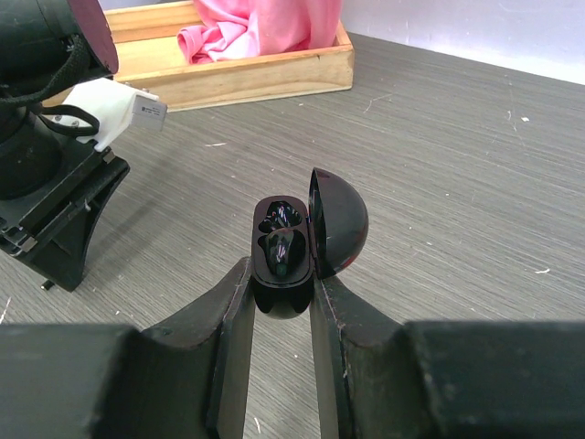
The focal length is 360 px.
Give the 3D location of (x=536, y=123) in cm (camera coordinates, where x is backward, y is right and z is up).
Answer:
(-39.9, 27.9, 11.3)

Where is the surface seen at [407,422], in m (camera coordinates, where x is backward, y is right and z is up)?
(-0.036, 0.012, -0.020)

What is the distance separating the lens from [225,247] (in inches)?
12.60

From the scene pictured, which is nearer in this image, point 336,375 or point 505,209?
point 336,375

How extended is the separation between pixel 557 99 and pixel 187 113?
1.481ft

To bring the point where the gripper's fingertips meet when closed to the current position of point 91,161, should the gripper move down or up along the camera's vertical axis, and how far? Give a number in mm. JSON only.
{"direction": "up", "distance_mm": 61}

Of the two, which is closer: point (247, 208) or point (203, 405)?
point (203, 405)

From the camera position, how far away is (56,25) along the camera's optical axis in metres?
0.170

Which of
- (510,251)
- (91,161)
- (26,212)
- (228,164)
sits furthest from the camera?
(228,164)

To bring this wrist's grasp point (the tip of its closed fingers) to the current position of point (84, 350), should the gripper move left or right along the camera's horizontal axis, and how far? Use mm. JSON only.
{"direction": "left", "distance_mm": 17}

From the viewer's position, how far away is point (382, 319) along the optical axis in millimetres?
84

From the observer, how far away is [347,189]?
0.119 m

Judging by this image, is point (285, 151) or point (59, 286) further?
point (285, 151)

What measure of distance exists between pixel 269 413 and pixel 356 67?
0.451 m

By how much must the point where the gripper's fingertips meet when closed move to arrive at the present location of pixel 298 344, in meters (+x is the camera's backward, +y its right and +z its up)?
(-0.111, 0.010, -0.070)

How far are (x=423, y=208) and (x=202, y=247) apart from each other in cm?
20.6

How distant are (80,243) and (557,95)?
1.769ft

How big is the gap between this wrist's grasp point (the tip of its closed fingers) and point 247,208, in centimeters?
20.4

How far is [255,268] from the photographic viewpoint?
0.118 meters

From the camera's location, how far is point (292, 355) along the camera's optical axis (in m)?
0.256

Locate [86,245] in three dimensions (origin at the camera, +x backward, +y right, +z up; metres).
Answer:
(-0.290, -0.164, -0.018)

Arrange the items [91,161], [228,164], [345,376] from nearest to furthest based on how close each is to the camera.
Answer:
1. [345,376]
2. [91,161]
3. [228,164]

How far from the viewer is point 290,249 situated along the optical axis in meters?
0.116

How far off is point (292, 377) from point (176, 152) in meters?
0.281

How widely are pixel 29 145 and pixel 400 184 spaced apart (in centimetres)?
30.3

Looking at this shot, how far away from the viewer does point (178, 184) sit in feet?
1.235

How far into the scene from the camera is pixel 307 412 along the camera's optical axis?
0.758 ft
